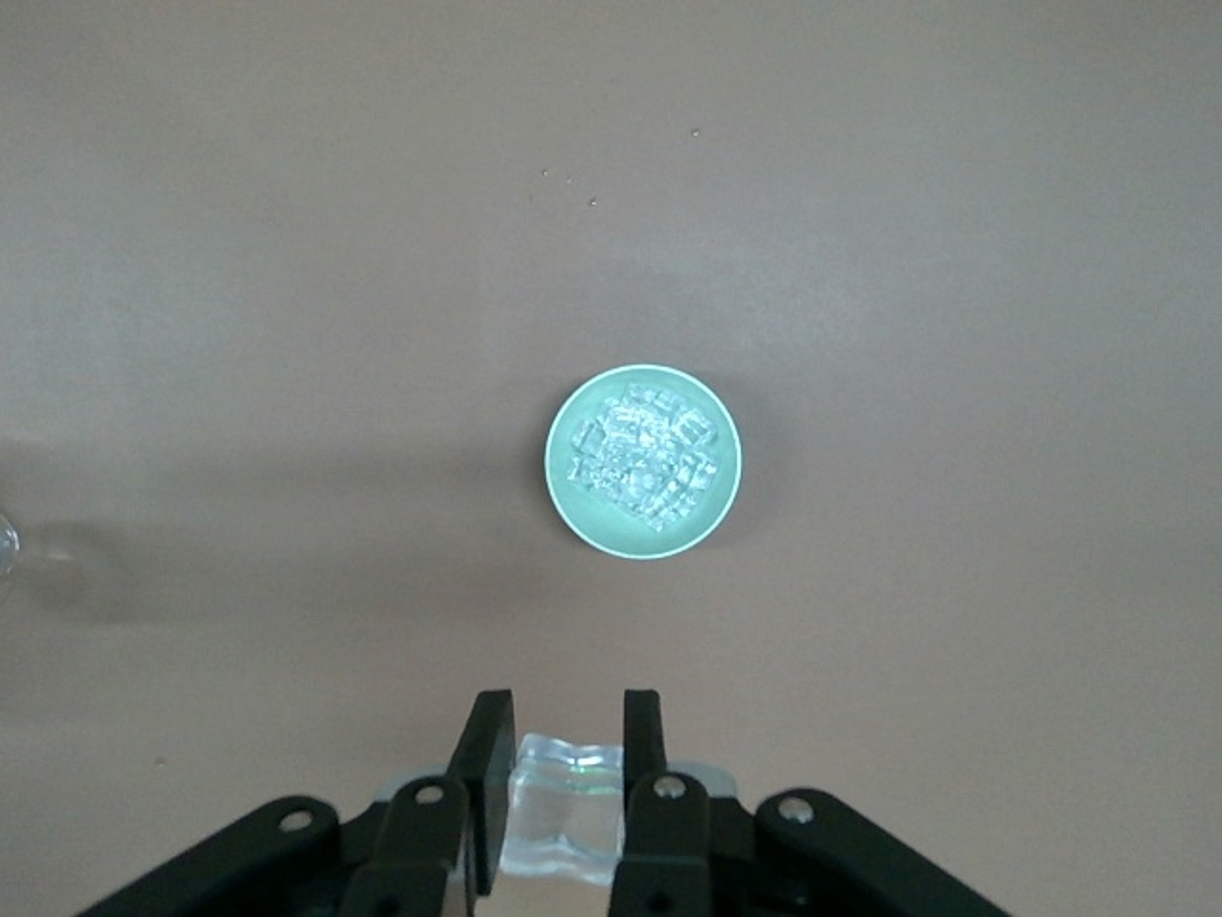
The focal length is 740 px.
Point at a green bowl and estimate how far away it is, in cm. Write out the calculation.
Pixel: (592, 516)
Edges: (545, 462), (741, 462)
Span in pixels = 741 - 545 = 196 px
Physical span ≈ 13.8 cm
Distance = focal length · physical span / span in pixels = 740 · 13.8 / 196 = 52.1 cm
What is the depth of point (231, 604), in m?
0.577
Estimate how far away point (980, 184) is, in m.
0.529
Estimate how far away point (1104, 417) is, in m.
0.551
